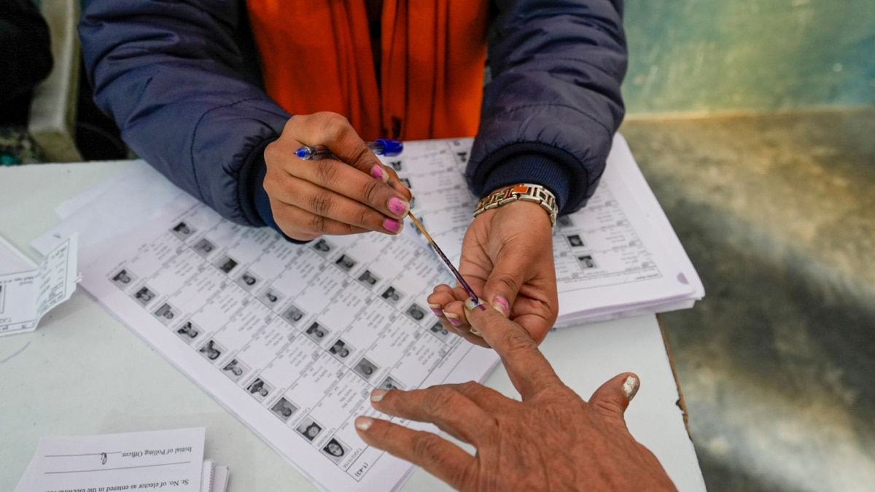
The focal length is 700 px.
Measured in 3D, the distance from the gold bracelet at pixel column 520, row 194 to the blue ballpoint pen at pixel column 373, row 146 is 13.2 cm.
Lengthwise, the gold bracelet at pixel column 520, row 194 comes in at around 6.4 cm.
